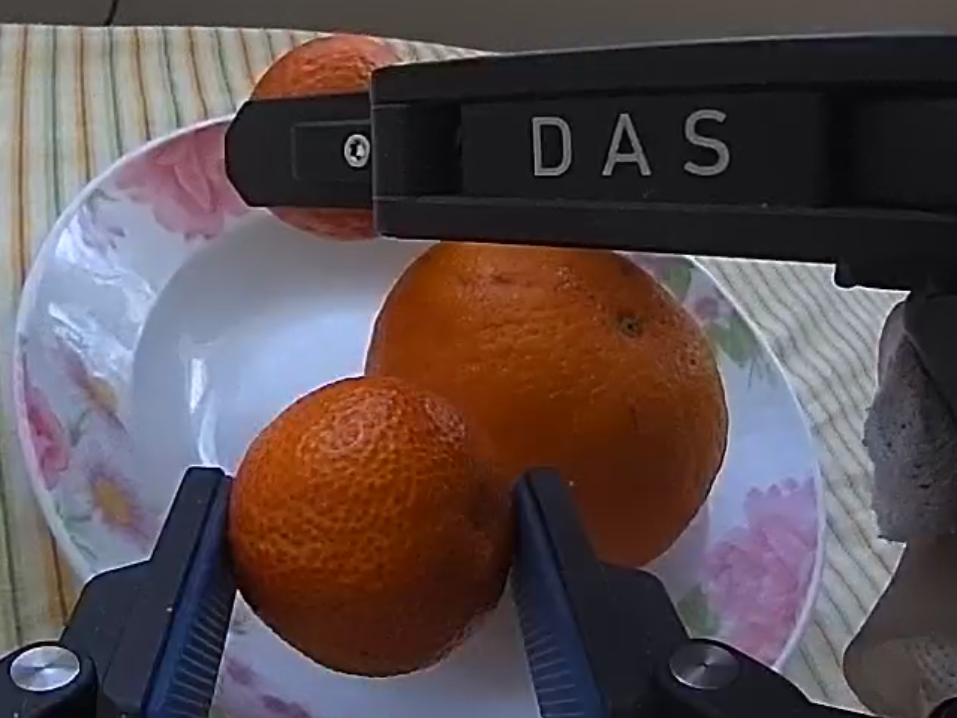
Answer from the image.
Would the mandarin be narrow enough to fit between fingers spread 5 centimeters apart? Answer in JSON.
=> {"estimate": true}
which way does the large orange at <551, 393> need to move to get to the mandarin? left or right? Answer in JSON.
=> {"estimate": "left"}
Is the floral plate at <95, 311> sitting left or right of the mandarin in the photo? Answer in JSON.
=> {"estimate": "left"}
